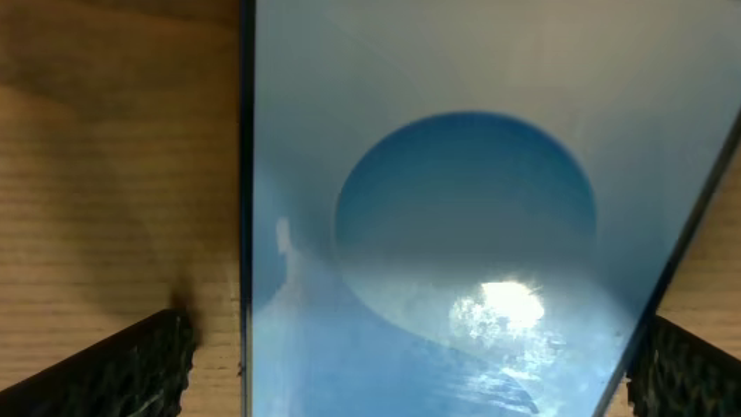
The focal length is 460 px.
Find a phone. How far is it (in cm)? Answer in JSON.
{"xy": [508, 73], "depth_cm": 6.6}
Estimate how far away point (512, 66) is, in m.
0.065
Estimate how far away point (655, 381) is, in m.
0.086
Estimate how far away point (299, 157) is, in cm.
7.2
